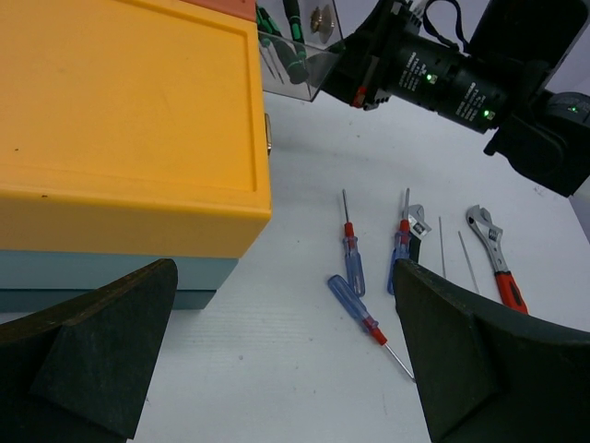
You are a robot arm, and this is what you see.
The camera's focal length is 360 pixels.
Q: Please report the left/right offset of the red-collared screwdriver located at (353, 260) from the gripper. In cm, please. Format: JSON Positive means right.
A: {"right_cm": 8.0}
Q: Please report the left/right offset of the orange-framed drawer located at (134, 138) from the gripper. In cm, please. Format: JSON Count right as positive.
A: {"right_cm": -7.9}
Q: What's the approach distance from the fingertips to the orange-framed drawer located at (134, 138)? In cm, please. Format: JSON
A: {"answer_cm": 7.1}
